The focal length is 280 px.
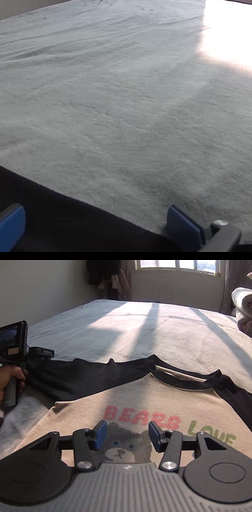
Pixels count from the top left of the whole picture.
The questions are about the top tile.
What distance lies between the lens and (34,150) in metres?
0.207

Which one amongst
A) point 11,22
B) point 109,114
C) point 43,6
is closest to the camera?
point 109,114

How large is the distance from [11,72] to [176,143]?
0.271m

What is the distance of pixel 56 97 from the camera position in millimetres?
283

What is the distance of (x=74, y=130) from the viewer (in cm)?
22.8

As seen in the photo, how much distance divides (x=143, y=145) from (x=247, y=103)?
13.0cm

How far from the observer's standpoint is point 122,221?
0.137m

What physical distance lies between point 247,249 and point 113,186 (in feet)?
0.335

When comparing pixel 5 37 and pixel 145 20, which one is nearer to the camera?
pixel 5 37

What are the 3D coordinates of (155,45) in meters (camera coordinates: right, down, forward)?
(0.050, -0.130, 0.435)

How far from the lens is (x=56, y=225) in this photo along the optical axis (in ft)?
0.443

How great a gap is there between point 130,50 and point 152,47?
4.0 cm

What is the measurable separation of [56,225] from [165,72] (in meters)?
0.244

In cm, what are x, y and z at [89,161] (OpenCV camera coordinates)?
(-2.5, 2.5, 19.3)

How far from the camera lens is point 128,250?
12.3 centimetres

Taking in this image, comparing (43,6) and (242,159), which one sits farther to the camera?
(43,6)

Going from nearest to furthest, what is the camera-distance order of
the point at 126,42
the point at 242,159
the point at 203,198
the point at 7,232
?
the point at 7,232, the point at 203,198, the point at 242,159, the point at 126,42

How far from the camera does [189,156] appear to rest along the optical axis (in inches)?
7.70

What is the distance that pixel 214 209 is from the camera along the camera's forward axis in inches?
6.02

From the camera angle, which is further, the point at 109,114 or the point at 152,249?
the point at 109,114

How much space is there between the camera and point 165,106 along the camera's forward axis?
10.13 inches

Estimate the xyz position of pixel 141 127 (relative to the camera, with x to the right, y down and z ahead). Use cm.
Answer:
(1.2, 0.1, 22.9)

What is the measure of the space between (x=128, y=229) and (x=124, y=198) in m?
0.031
